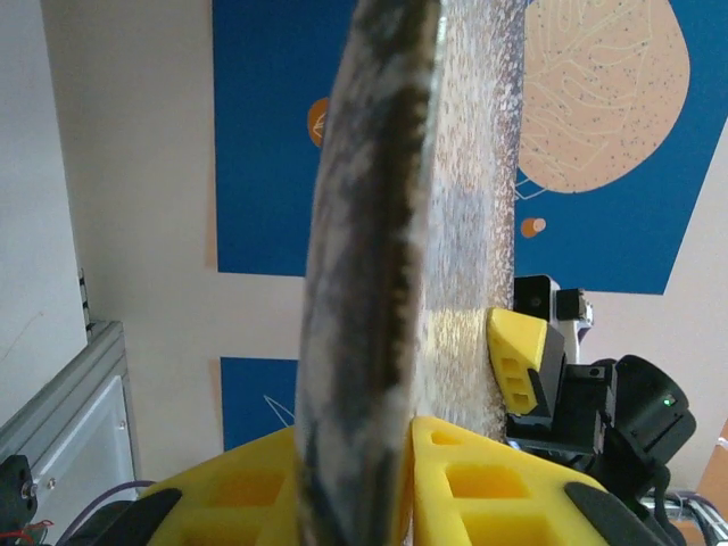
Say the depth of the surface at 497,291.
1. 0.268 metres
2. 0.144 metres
1
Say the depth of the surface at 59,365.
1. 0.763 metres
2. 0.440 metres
2
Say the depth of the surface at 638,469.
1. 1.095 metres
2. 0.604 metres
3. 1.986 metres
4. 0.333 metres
4
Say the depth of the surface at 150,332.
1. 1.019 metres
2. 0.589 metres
2
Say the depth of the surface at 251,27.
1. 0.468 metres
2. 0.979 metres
1
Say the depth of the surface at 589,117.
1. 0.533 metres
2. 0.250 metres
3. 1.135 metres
1
